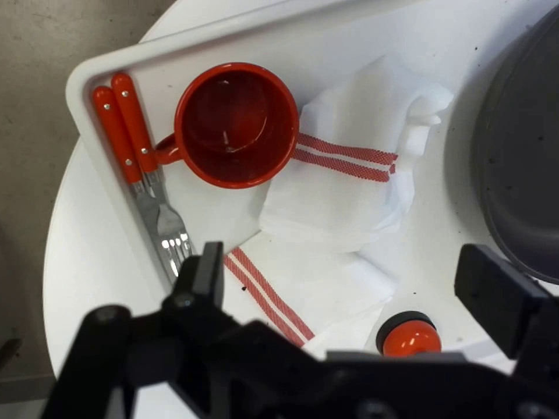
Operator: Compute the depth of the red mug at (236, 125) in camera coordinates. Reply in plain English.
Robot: The camera sees the red mug at (236, 125) at a depth of 37.0 centimetres.
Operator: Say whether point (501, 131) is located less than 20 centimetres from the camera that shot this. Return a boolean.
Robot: false
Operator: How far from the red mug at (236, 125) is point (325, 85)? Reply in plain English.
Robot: The straight-line distance between point (325, 85) and the red mug at (236, 125) is 8.8 centimetres.
